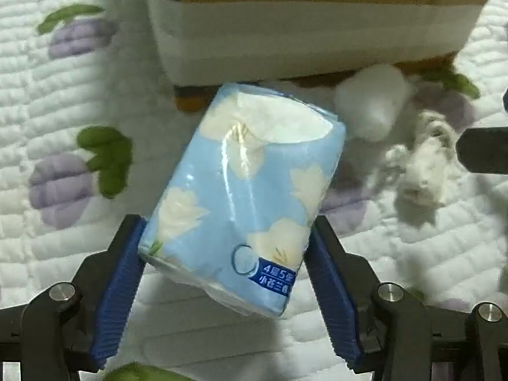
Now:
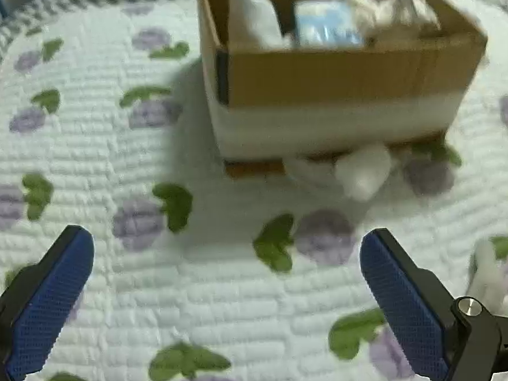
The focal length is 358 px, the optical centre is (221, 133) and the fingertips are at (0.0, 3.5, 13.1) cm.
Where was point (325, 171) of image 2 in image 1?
[321, 100]
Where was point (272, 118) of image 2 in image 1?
[244, 17]
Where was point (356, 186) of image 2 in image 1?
[369, 119]
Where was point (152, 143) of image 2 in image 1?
[77, 74]
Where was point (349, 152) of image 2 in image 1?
[350, 74]
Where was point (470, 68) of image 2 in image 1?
out of view
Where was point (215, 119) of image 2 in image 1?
[158, 29]
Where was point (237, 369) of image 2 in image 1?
out of view
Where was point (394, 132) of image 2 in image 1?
[406, 50]
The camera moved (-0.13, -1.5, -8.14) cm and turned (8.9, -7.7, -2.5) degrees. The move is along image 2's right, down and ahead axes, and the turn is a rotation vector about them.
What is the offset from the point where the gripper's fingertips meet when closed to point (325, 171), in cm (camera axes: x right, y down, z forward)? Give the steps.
In image 1: (321, 100)
Lens distortion: small
Corrected for the turn = (321, 100) rotated by (-8.9, 7.7, 2.5) degrees = (375, 161)
Disparity in x = 375 - 325 = 50 px
Pixels from centre = 375 - 221 = 154 px
Depth = (focal length * move right - pixels from centre * move ahead) / disparity = (358 * (-0.13) - 154 * (-8.14)) / 50 = (-46.54 - (-1253.56)) / 50 = 1207.02 / 50 = 24.1 cm
Right of the camera ≈ 7.3 cm
Down from the camera ≈ 2.7 cm
From the fingertips = (right, down, depth) - fingertips = (7.3, 2.7, 24.1) - (0.0, 3.5, 13.1) = (7.3, -0.8, 11.0) cm
Would the fingertips close on that exact spot? no
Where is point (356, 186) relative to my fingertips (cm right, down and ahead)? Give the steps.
In image 1: (369, 119)
Lens distortion: small
Corrected for the turn = (369, 119) rotated by (-8.9, 7.7, 2.5) degrees = (430, 184)
Disparity in x = 430 - 356 = 74 px
Pixels from centre = 430 - 221 = 209 px
Depth = (focal length * move right - pixels from centre * move ahead) / disparity = (358 * (-0.13) - 209 * (-8.14)) / 74 = (-46.54 - (-1701.26)) / 74 = 1654.72 / 74 = 22.4 cm
Right of the camera ≈ 8.9 cm
Down from the camera ≈ 3.5 cm
From the fingertips = (right, down, depth) - fingertips = (8.9, 3.5, 22.4) - (0.0, 3.5, 13.1) = (8.9, 0.0, 9.3) cm
Would the fingertips close on that exact spot? no
